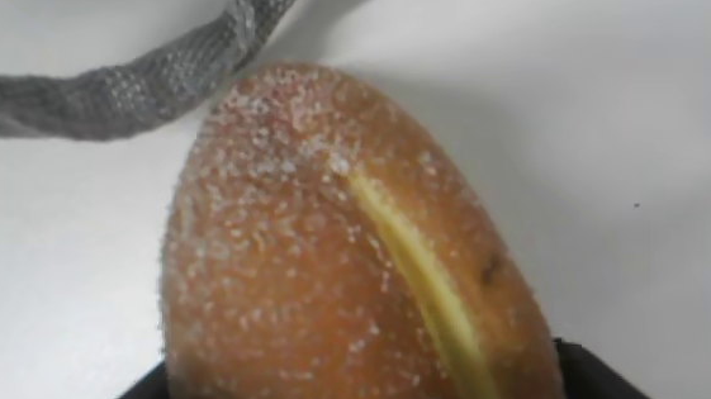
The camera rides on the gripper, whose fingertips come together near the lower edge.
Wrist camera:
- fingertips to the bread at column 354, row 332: 4.0 centimetres
